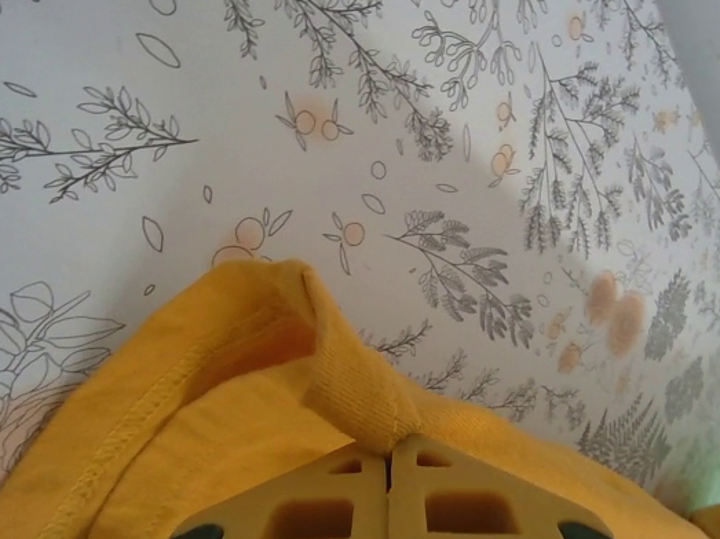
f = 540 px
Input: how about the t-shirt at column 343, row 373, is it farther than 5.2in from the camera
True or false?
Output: false
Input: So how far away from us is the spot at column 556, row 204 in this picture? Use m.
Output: Depth: 0.25m.
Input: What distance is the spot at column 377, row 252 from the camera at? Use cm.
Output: I'd say 19cm.
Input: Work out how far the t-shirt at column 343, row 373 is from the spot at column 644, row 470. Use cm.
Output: I get 40cm.
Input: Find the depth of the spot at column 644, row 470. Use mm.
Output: Maybe 395mm.
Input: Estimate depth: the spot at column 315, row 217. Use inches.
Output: About 7in from the camera.
